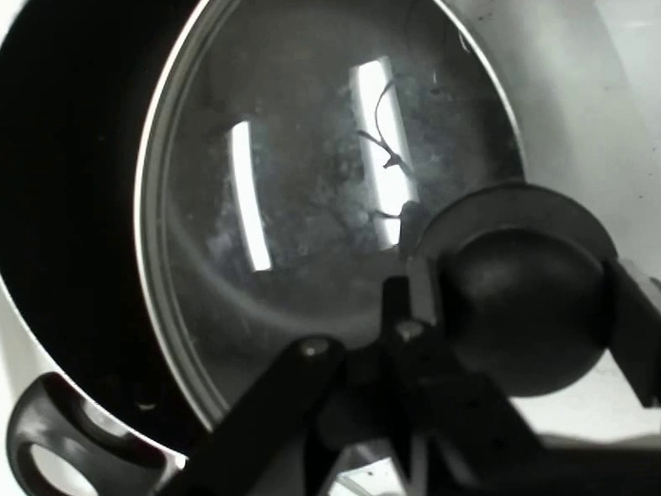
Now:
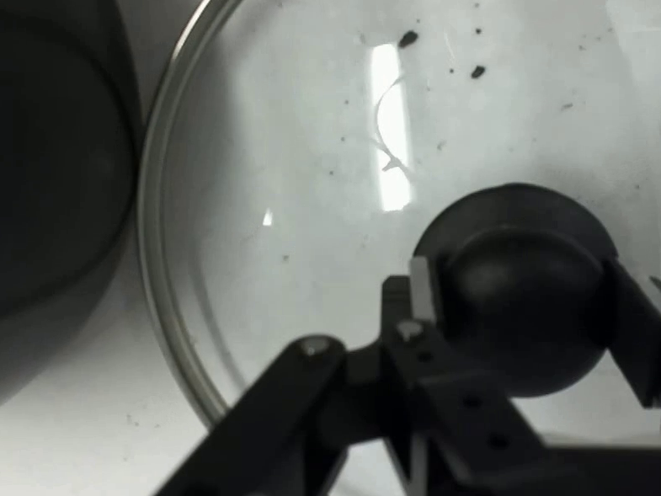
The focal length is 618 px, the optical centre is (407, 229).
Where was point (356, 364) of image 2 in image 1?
on the gripper
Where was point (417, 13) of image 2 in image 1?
out of view
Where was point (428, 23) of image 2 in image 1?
out of view
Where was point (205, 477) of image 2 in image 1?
on the gripper
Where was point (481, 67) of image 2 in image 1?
out of view
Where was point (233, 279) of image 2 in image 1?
hidden
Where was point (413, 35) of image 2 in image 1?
out of view
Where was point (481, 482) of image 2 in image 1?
on the gripper
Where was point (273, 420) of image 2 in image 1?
on the gripper
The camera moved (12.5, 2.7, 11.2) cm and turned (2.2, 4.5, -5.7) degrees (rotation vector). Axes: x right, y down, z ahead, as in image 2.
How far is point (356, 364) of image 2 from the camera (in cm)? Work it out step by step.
Same point in image 1: it moves with the camera, so can't triangulate
Depth ≈ 12.1 cm
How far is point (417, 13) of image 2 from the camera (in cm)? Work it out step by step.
Same point in image 1: out of view, so can't triangulate
Depth ≈ 20.2 cm
